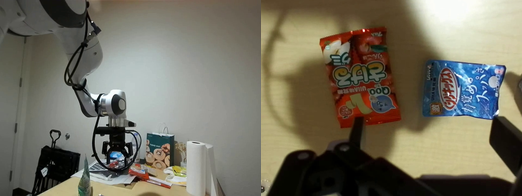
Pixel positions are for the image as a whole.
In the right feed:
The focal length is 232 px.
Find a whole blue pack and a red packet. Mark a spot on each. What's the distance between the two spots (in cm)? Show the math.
Whole blue pack: pixel (463, 90), depth ≈ 35.4 cm
Red packet: pixel (360, 78), depth ≈ 34.5 cm
Difference across the image ≈ 15.8 cm
Depth difference = 35.4 − 34.5 = 0.9 cm
Straight-line distance = √(difference across the image² + depth difference²) = √(15.8² + 0.9²) = 15.8 cm
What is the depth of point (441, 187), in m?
0.091
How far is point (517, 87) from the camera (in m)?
0.352
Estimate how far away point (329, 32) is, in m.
0.347
